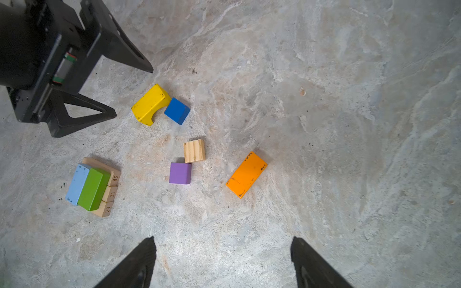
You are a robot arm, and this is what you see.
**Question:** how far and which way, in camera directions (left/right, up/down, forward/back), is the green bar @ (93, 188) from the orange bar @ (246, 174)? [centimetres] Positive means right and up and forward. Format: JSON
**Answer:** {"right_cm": -24.3, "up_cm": -2.3, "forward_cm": 3.9}

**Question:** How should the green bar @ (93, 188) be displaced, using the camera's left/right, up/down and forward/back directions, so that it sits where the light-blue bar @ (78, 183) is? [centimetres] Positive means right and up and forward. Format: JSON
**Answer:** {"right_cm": -3.2, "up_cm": 0.5, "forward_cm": 0.8}

